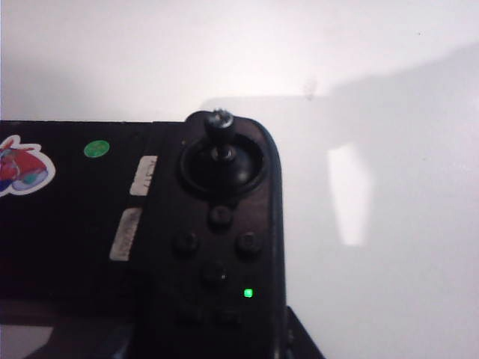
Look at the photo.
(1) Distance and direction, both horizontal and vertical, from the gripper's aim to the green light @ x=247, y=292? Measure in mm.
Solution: right by 10, up by 17
